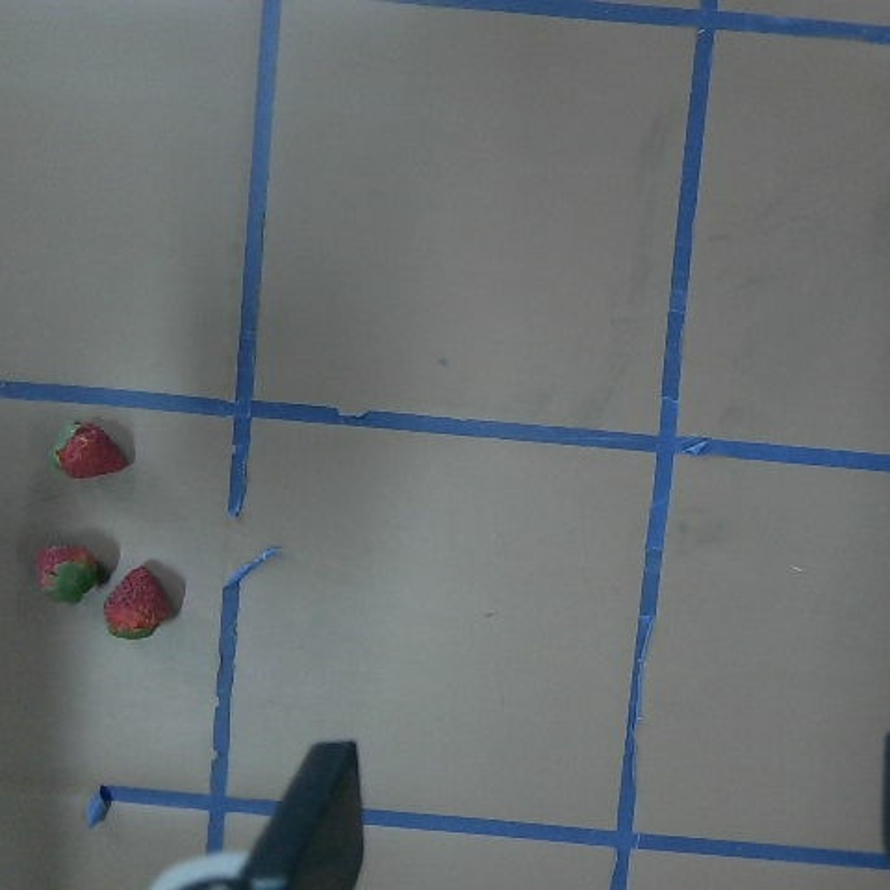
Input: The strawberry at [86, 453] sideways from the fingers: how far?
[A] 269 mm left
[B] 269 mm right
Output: [A]
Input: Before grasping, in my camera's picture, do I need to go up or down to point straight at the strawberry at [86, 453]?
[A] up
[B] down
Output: [A]
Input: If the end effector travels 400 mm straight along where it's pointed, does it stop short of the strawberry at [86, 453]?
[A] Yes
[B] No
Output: [B]
